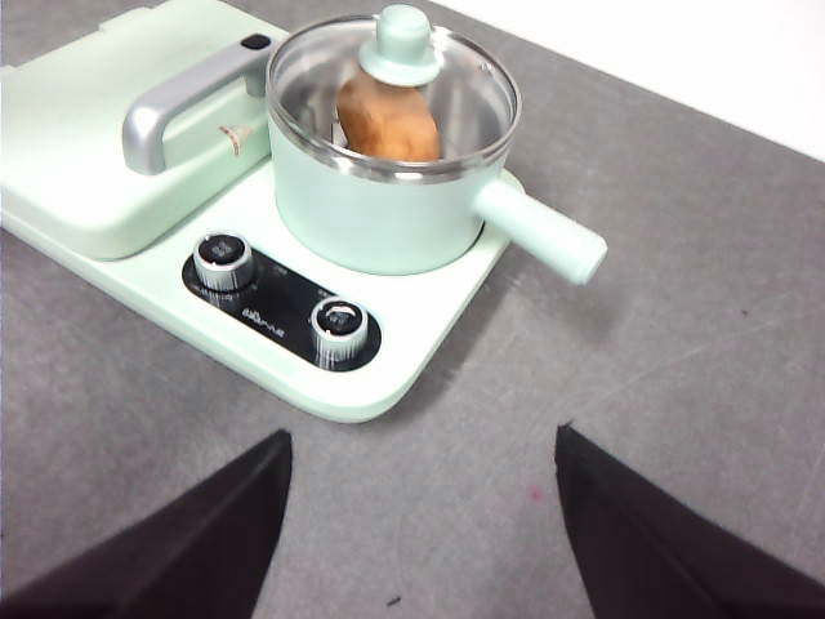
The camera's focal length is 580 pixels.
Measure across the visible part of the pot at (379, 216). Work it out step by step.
Physical size ≈ 16.2 cm
Edge pixels: (431, 268), (442, 29)
Size in the image = √((442 − 431)² + (268 − 29)²) = 239 px
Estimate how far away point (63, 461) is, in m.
0.338
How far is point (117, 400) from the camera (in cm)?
36.5
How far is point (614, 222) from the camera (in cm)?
54.4
